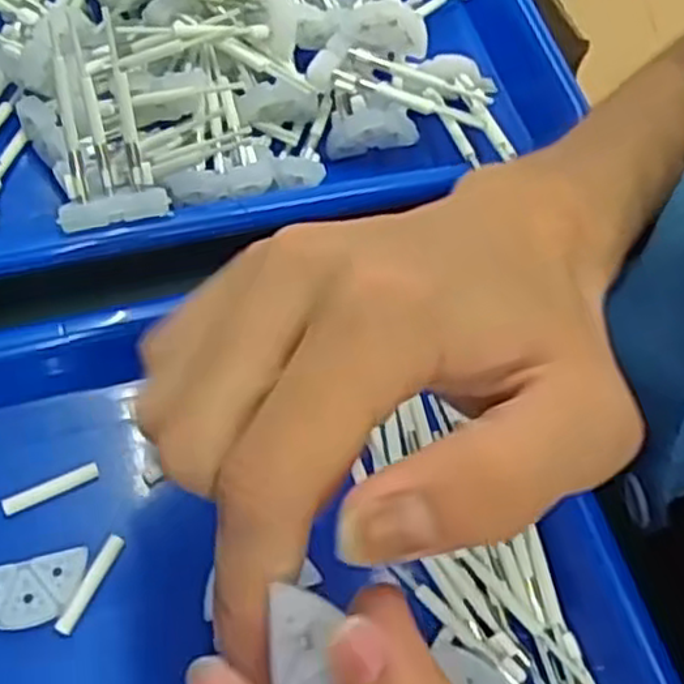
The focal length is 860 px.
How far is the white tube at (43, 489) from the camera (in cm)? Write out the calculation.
Opposite edges: (1, 510), (98, 469)
Physical span ≈ 3.6 cm
Span in the image = √((98 − 1)² + (510 − 469)²) = 105 px
Distance = focal length × physical span ÷ span in the image = 860 × 3.6 ÷ 105 = 29.5 cm
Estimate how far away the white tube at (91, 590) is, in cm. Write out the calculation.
Opposite edges: (120, 535), (60, 635)
Physical span ≈ 3.8 cm
Span in the image = √((120 − 60)² + (635 − 535)²) = 117 px
Distance = focal length × physical span ÷ span in the image = 860 × 3.8 ÷ 117 = 27.9 cm
